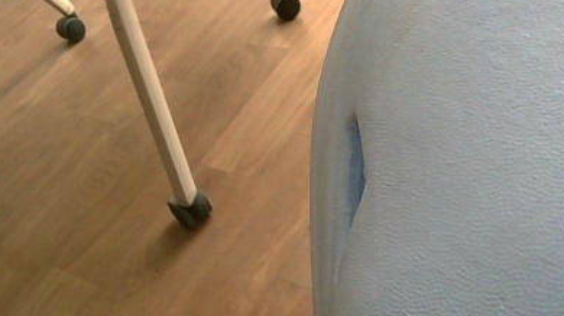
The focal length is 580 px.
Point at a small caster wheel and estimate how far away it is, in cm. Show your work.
Position in the image: (190, 217)
Edge pixels: (177, 217), (208, 202)
Size in pixels = √((208 − 177)² + (217 − 202)²) = 34 px
Actual size ≈ 4.5 cm
Depth = focal length × actual size ÷ size in pixels = 580 × 4.5 ÷ 34 = 76.8 cm
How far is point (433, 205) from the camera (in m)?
0.069
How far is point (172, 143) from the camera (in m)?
0.667
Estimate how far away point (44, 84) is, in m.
1.135
